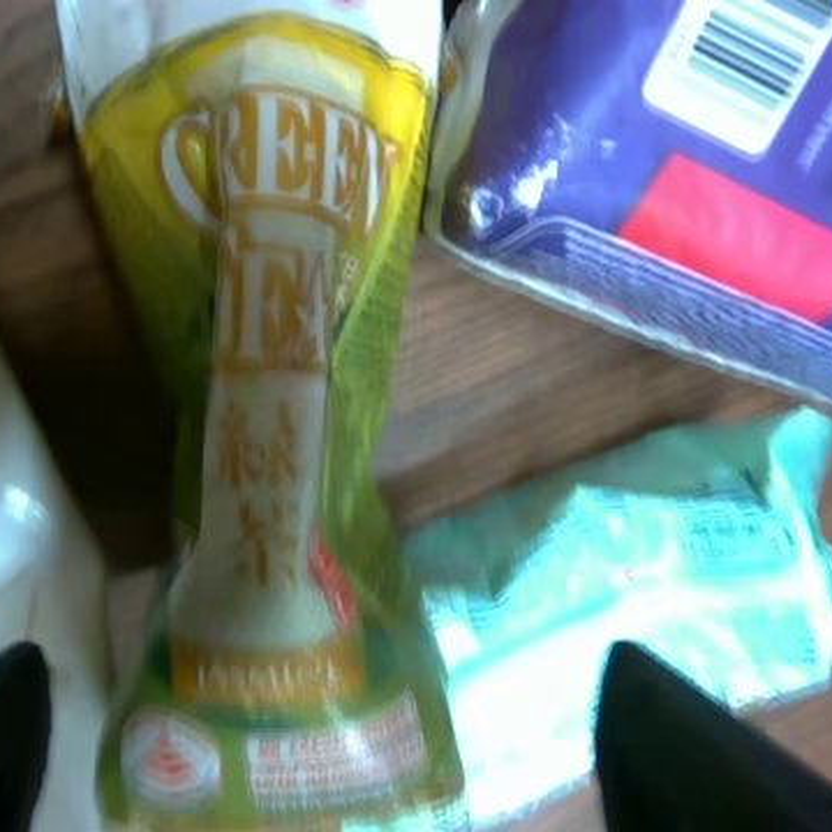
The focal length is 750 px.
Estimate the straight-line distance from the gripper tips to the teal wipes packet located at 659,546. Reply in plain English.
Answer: I estimate 3.6 inches.
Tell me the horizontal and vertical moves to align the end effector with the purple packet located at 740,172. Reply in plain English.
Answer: Move 2.1 inches to the right and 2.3 inches up to align with the purple packet located at 740,172.
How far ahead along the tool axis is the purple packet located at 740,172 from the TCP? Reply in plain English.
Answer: Around 1.0 inches to go.
